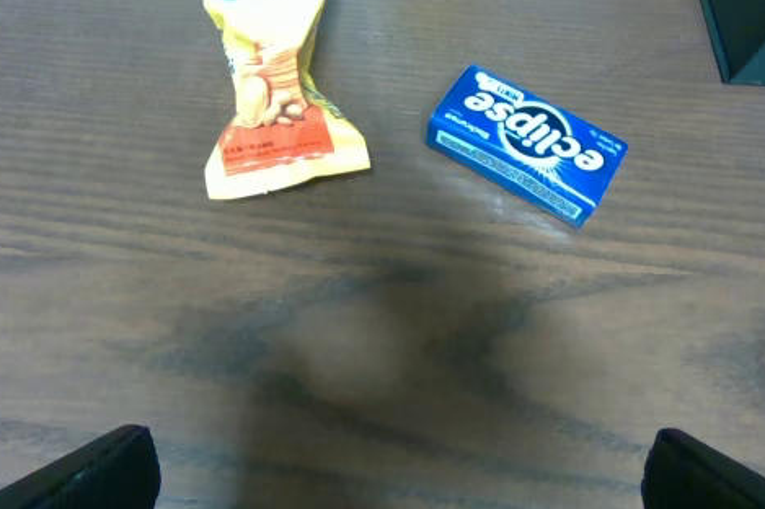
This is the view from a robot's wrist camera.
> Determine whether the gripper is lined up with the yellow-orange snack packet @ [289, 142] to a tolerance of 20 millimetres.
no
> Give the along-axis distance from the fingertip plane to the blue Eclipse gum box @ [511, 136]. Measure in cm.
14.6 centimetres
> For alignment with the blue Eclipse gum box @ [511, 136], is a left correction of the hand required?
no
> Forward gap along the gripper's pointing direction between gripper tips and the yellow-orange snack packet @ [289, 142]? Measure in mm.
140 millimetres
